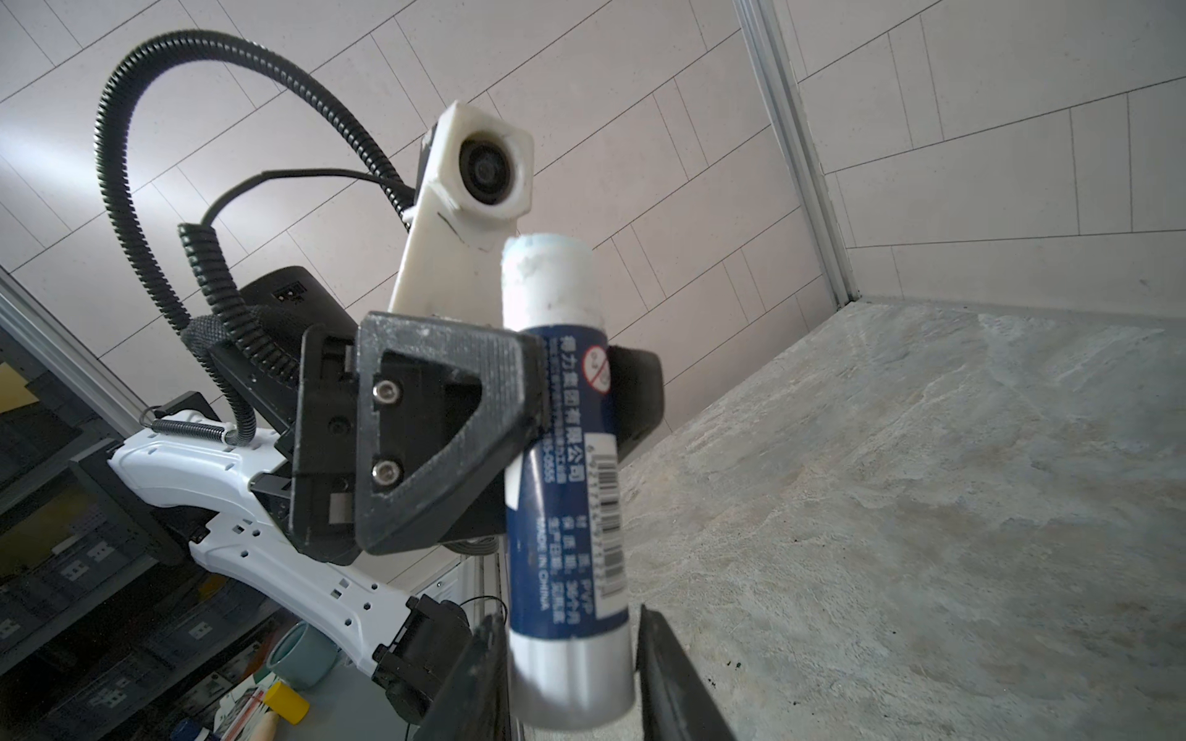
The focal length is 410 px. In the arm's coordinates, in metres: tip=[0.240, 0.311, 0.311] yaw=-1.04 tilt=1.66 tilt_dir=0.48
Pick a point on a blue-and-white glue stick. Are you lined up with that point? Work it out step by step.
Blue-and-white glue stick: at (566, 569)
Going straight down, the gripper lands at: (566, 638)
Gap right in the image ~ 0.012 m
Gap up in the image ~ -0.007 m (as if seen from straight overhead; perspective puts the point's pixel above the landing spot)
Image right, in the arm's axes = (cos(yaw), sin(yaw)) = (cos(-1.04), sin(-1.04)) = (0.506, -0.862)
Image up, in the arm's axes = (-sin(yaw), cos(yaw)) = (0.862, 0.506)
Move = gap right * image right + gap up * image up = 0.012 * (0.506, -0.862) + (-0.007) * (0.862, 0.506) = (0.000, -0.014) m
New position = tip + move = (0.240, 0.311) + (0.000, -0.014) = (0.240, 0.297) m
Distance to move = sqrt(0.000**2 + (-0.014)**2) = 0.014 m
Lined up (within 0.02 m)? 0.014 < 0.02, so yes
